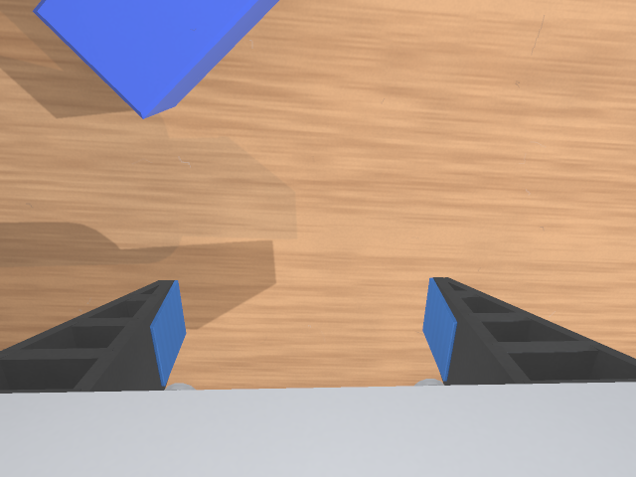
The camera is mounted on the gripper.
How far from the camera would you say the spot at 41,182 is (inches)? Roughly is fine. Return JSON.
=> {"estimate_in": 6}
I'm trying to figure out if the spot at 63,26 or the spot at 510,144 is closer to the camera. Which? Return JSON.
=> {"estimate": "spot at 63,26"}
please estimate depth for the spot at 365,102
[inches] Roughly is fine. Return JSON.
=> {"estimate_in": 5}
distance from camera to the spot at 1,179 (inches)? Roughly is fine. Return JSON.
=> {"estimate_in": 5}
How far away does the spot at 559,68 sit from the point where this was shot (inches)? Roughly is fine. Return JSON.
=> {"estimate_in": 5}
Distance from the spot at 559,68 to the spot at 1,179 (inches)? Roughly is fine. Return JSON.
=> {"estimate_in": 7}
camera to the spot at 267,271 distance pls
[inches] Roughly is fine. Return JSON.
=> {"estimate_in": 6}
